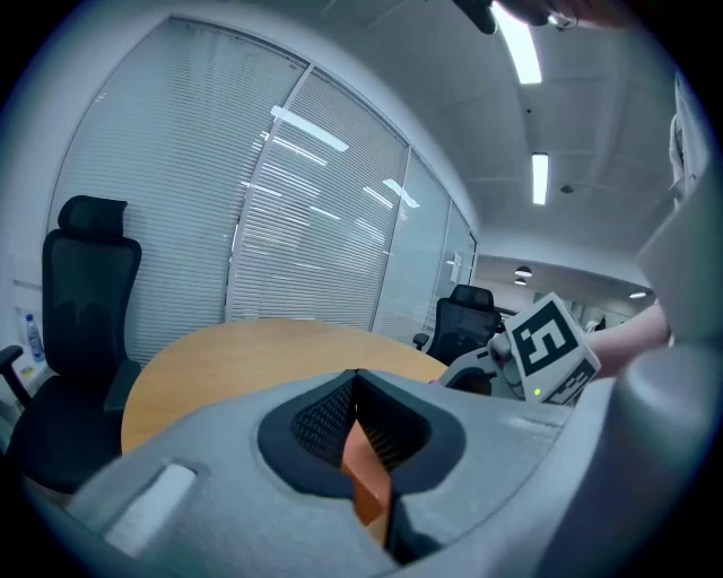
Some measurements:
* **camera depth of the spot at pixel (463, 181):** 254.8cm
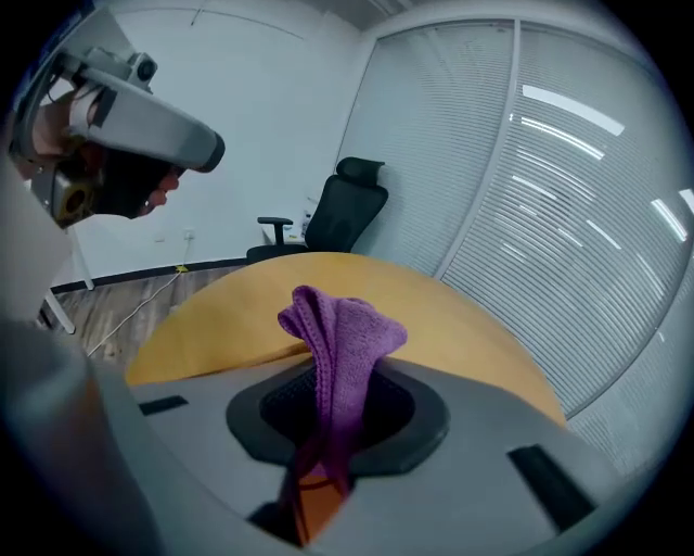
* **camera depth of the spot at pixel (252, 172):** 114.3cm
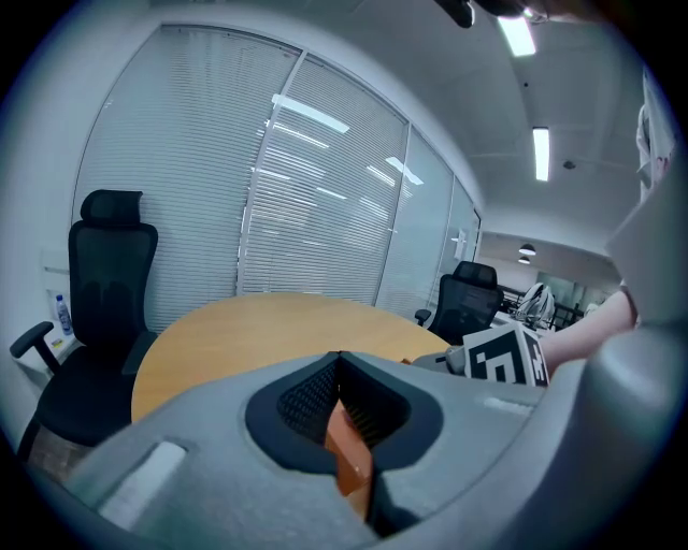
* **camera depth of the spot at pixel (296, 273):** 102.6cm
